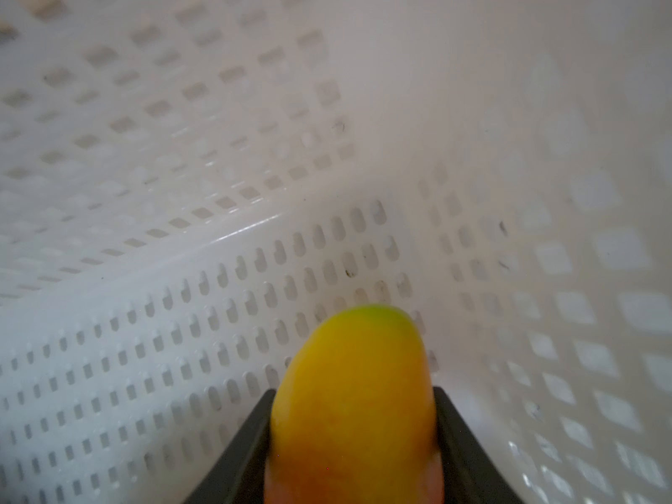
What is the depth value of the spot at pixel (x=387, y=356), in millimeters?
77 mm

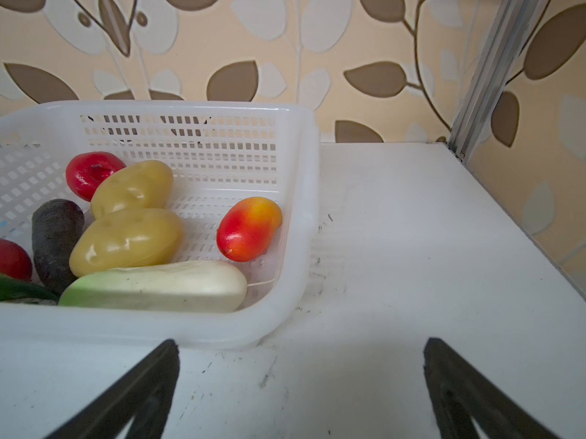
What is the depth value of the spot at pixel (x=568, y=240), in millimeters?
293 mm

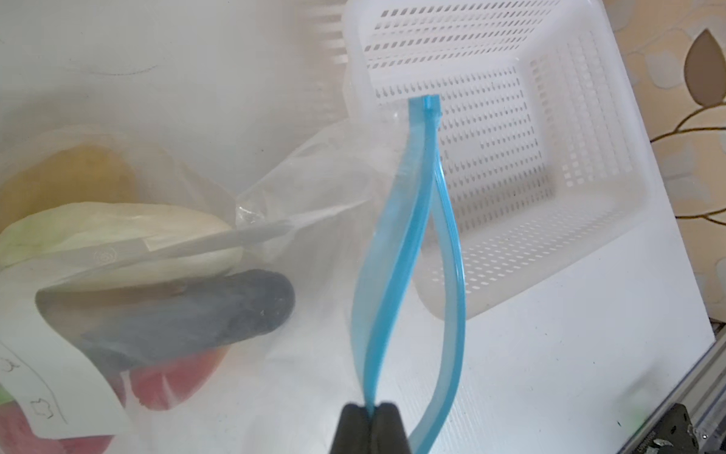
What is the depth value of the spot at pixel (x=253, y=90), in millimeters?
377 mm

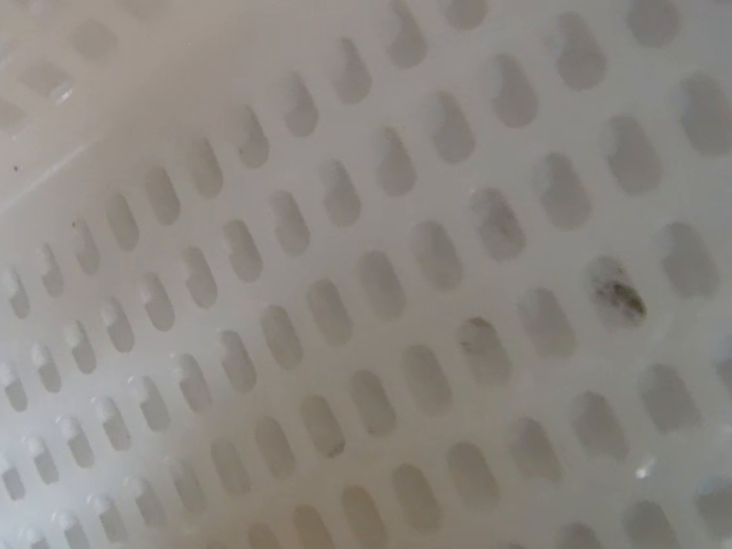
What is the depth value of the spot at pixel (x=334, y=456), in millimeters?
117 mm

